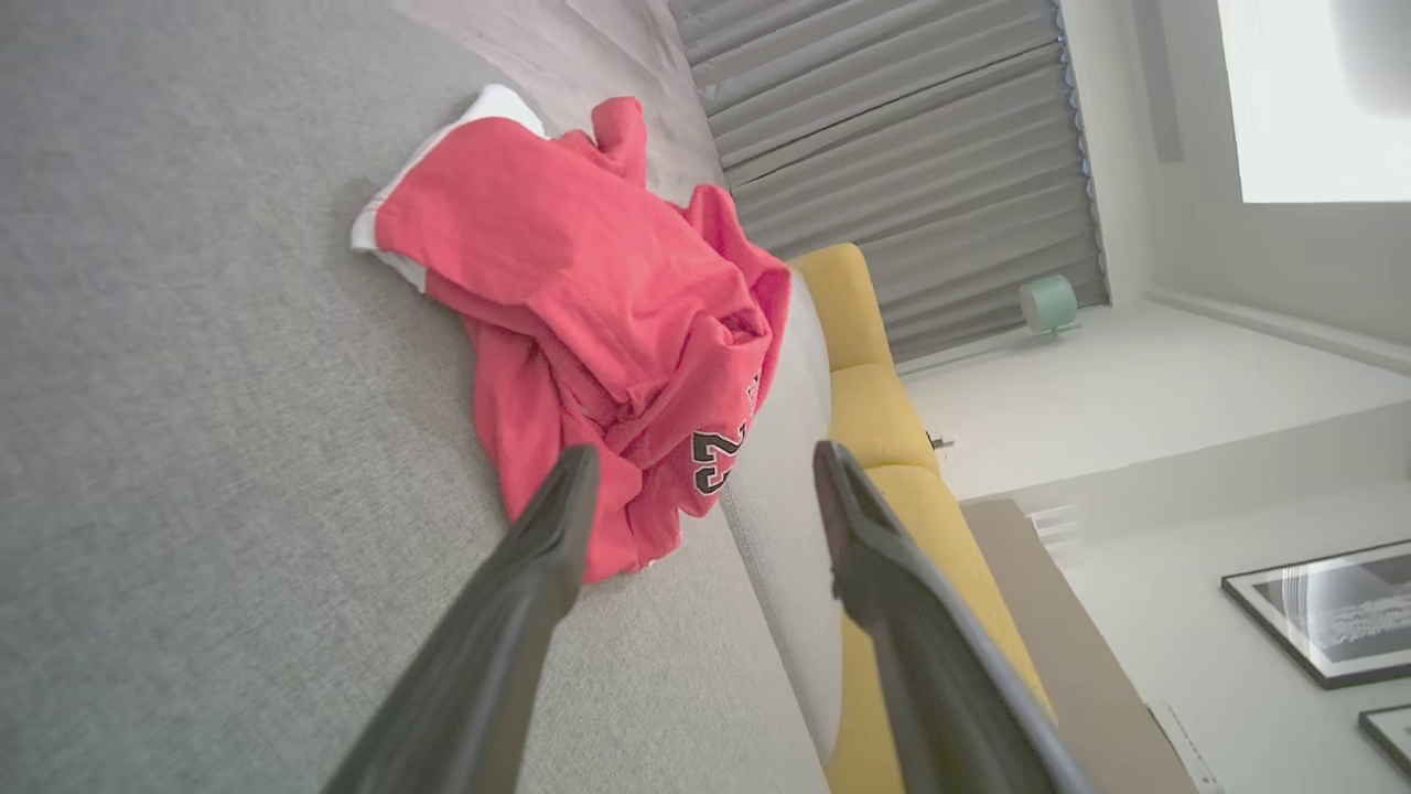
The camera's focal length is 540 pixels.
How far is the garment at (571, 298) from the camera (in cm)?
20.3
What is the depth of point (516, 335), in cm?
21.0
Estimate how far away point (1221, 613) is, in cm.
144.1
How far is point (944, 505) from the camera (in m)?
1.482
